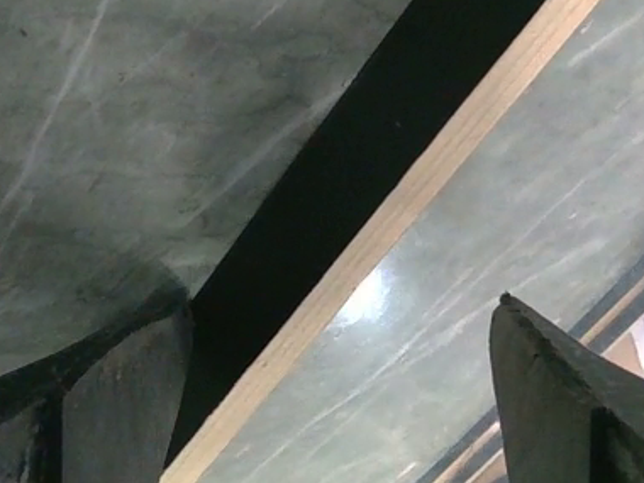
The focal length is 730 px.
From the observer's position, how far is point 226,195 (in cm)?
13.5

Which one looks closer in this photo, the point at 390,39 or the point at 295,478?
the point at 390,39

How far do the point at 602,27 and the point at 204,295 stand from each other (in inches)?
4.45

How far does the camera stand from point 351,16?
11.9cm

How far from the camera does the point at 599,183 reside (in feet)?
0.849

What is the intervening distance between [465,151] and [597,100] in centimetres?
8.9

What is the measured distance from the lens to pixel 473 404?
16.03 inches

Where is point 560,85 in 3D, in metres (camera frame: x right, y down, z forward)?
(0.061, -0.040, 0.182)

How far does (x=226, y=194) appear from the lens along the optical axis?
135 mm

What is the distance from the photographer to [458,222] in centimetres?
20.8

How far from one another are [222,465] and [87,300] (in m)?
0.121

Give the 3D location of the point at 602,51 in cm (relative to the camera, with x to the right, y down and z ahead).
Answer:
(7.2, -4.9, 18.2)

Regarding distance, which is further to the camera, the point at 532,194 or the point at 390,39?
the point at 532,194

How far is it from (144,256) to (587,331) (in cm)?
35.9

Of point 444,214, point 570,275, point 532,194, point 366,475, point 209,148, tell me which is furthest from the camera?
point 366,475

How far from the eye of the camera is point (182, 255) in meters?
0.141

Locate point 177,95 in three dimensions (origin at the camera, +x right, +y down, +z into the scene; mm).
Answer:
(-21, -22, 110)

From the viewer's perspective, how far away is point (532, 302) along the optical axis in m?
0.322

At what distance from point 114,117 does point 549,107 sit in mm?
122

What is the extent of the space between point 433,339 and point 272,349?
136 mm

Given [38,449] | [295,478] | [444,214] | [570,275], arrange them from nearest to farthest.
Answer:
[38,449]
[444,214]
[295,478]
[570,275]

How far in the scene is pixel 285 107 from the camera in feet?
0.414

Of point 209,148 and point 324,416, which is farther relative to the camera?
point 324,416
